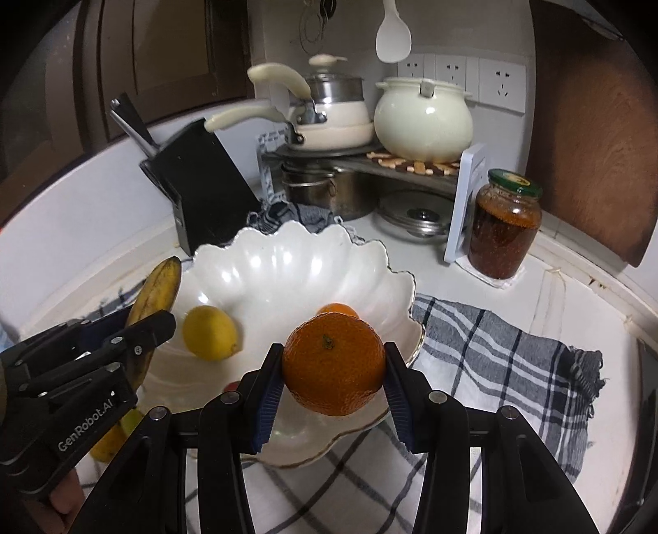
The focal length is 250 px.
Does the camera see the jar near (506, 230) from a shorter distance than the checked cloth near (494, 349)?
no
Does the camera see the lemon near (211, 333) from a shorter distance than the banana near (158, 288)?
no
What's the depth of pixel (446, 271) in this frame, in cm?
~34.3 centimeters
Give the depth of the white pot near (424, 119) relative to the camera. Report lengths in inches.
~10.8 inches
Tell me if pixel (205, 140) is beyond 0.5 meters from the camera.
no
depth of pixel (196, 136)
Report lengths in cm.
~30.2 centimeters
